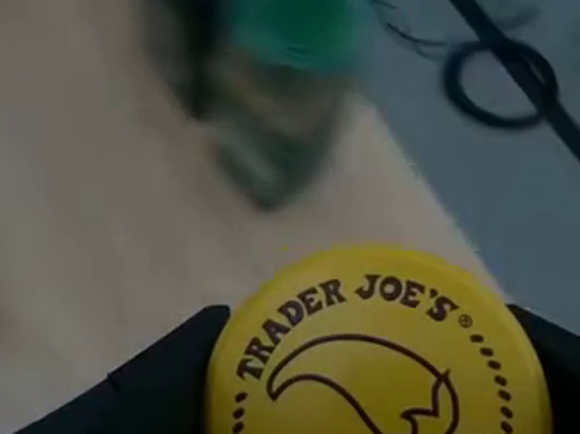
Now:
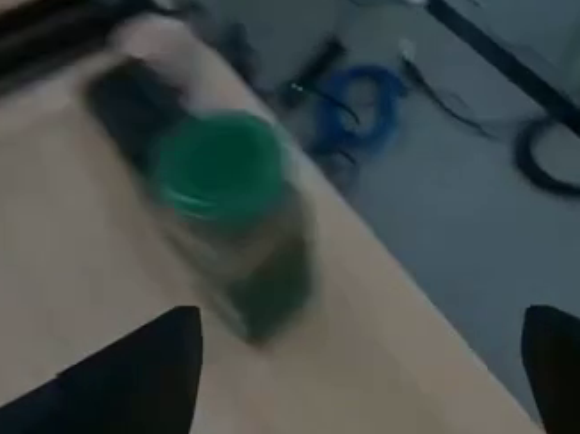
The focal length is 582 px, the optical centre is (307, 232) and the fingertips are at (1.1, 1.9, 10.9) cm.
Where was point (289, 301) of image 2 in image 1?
[310, 169]
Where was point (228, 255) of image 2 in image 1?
[289, 110]
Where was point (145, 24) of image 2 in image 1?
out of view
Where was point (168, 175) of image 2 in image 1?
[255, 14]
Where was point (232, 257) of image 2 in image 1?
[292, 112]
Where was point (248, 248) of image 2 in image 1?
[309, 106]
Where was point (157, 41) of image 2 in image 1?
out of view
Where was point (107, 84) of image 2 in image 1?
out of view
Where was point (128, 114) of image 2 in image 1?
out of view
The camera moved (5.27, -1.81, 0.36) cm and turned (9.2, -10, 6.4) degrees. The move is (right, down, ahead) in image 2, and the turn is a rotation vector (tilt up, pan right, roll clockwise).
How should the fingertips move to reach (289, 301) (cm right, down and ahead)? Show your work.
Same point in image 1: (310, 169)
Lens distortion: small
With the camera's turn undone = (310, 169) rotated by (-9.2, 10, -6.4) degrees = (411, 257)
Shift in x = 411 - 289 = 122 px
Pixels from centre = 411 - 307 = 104 px
Depth = (focal length * move right - pixels from centre * move ahead) / shift = (582 * 5.27 - 104 * 0.36) / 122 = (3067.14 - 37.44) / 122 = 3029.7 / 122 = 24.8 cm
Right of the camera = (x - centre x) * depth / focal length = (289 - 307) * 24.8 / 582 = -0.8 cm
Down from the camera = (y - centre y) * depth / focal length = (301 - 232) * 24.8 / 582 = 2.9 cm
Offset = (right, down, depth) - fingertips = (-0.8, 2.9, 24.8) - (1.1, 1.9, 10.9) = (-1.9, 1.0, 13.9) cm
Between the fingers? no
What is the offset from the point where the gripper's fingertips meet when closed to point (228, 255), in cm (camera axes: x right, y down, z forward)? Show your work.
Same point in image 1: (289, 110)
Lens distortion: small
With the camera's turn undone = (289, 110) rotated by (-9.2, 10, -6.4) degrees = (382, 202)
Shift in x = 382 - 228 = 154 px
Pixels from centre = 382 - 307 = 75 px
Depth = (focal length * move right - pixels from centre * move ahead) / shift = (582 * 5.27 - 75 * 0.36) / 154 = (3067.14 - 27) / 154 = 3040.14 / 154 = 19.7 cm
Right of the camera = (x - centre x) * depth / focal length = (228 - 307) * 19.7 / 582 = -2.7 cm
Down from the camera = (y - centre y) * depth / focal length = (255 - 232) * 19.7 / 582 = 0.8 cm
Offset = (right, down, depth) - fingertips = (-2.7, 0.8, 19.7) - (1.1, 1.9, 10.9) = (-3.8, -1.1, 8.8) cm
Between the fingers? no
